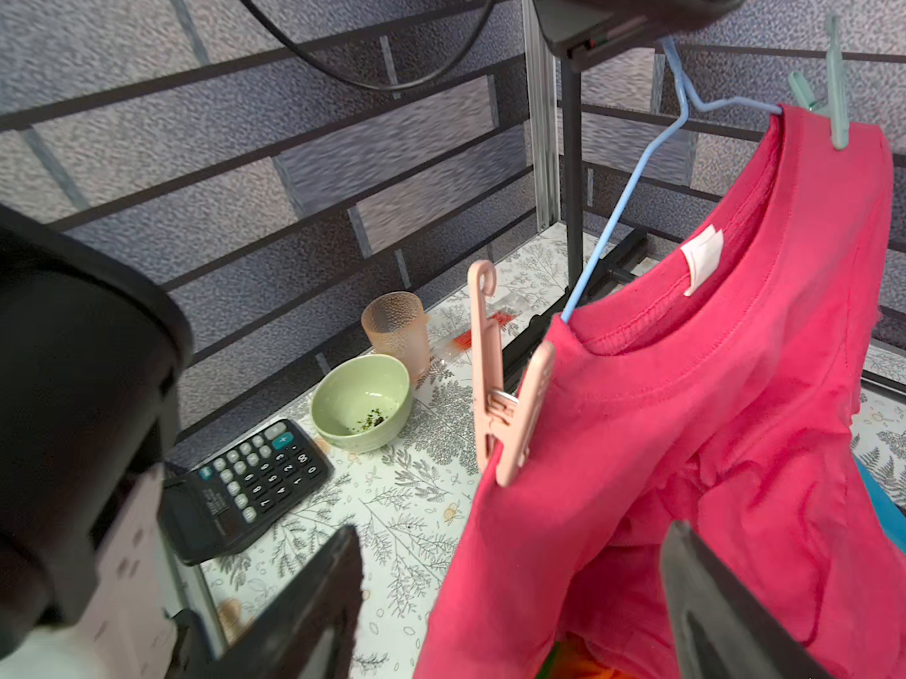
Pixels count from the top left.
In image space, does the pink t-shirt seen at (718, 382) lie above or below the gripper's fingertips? above
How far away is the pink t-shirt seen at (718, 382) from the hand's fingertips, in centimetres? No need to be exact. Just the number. 18
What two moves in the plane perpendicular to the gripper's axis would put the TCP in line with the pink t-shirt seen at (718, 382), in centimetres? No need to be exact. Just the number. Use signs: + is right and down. 11, 5
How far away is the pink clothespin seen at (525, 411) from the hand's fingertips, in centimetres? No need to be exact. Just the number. 8
